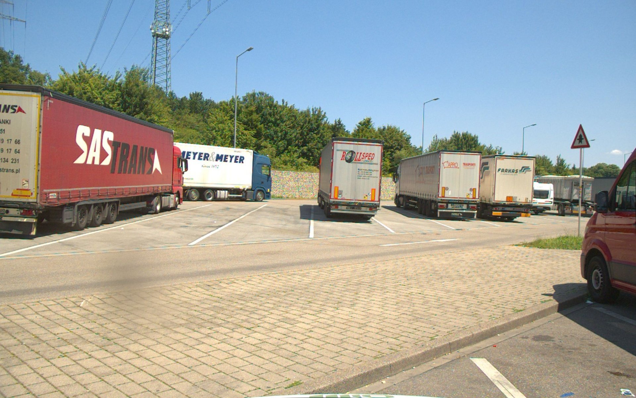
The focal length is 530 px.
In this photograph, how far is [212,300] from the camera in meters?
6.95

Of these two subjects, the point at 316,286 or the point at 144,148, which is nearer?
the point at 316,286

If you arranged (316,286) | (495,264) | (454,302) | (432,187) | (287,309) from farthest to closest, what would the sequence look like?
(432,187), (495,264), (316,286), (454,302), (287,309)

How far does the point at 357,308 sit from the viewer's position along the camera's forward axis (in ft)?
21.8

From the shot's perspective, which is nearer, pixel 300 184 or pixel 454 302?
pixel 454 302

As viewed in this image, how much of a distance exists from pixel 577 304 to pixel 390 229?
629 inches

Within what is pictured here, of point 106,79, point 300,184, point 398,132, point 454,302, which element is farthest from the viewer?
point 398,132

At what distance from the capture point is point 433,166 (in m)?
33.7

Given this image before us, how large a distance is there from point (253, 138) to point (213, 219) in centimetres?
3186

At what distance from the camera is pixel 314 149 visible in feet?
198

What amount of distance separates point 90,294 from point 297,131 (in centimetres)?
5103

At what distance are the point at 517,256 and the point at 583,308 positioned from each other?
17.0 feet

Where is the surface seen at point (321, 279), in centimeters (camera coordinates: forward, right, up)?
(872, -3, -130)

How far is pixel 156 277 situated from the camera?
916 centimetres

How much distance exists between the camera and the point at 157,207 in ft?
85.5

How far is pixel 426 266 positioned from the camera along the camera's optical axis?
34.5ft

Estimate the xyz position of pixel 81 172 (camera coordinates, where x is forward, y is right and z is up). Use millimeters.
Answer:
(17217, -7768, 696)

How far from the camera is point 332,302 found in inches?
272

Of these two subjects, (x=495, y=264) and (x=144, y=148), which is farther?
(x=144, y=148)

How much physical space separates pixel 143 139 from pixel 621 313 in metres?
20.2

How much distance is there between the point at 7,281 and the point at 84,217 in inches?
375

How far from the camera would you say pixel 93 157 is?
1801cm

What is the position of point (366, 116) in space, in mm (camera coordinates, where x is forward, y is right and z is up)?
(70434, 5733, 9922)
